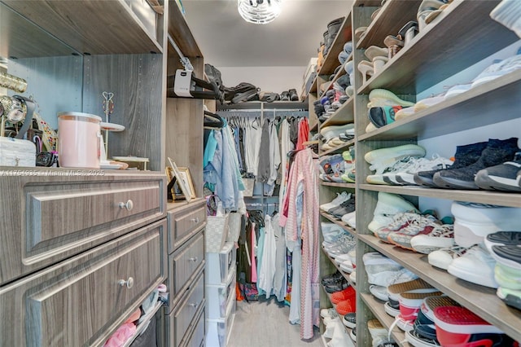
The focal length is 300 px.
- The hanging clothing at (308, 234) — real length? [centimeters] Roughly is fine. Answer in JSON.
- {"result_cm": 136}
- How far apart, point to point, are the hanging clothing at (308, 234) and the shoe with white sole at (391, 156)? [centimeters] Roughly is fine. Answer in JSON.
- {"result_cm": 109}
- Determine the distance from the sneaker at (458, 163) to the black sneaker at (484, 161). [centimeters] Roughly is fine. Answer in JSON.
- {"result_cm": 7}
